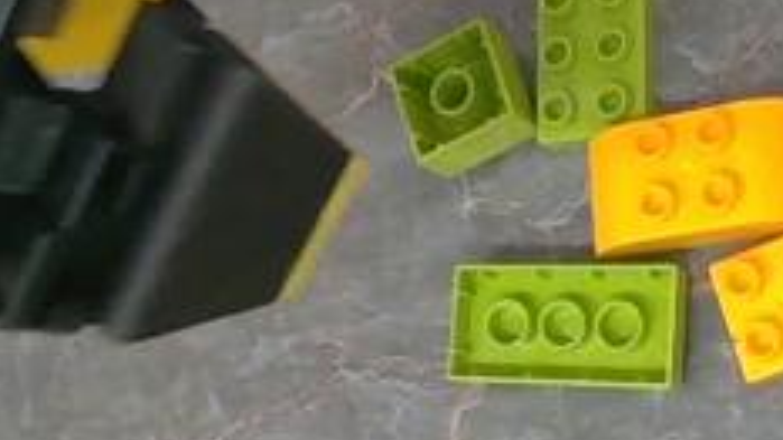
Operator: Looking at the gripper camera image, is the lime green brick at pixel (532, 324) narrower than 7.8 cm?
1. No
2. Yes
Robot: 2. Yes
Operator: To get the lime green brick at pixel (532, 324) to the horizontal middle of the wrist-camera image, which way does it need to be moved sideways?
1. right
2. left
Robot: 2. left
